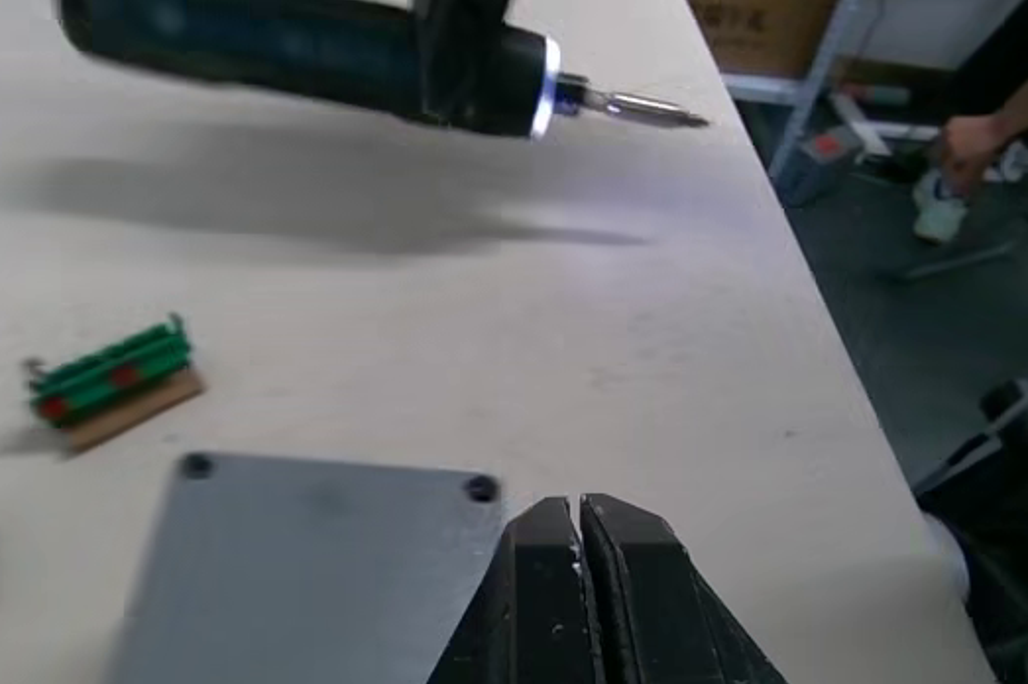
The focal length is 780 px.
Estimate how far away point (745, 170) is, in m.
0.375
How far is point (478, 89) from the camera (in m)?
0.276
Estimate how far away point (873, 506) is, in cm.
25.8
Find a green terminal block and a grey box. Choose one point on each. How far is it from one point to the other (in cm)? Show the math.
Green terminal block: pixel (79, 390), depth ≈ 22.4 cm
Grey box: pixel (307, 588), depth ≈ 15.3 cm
Offset across the image ≈ 9.6 cm
Depth offset = 22.4 − 15.3 = 7.1 cm
Distance = √(offset across the image² + depth offset²) = √(9.6² + 7.1²) = 11.9 cm
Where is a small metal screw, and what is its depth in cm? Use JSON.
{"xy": [482, 488], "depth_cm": 17.3}
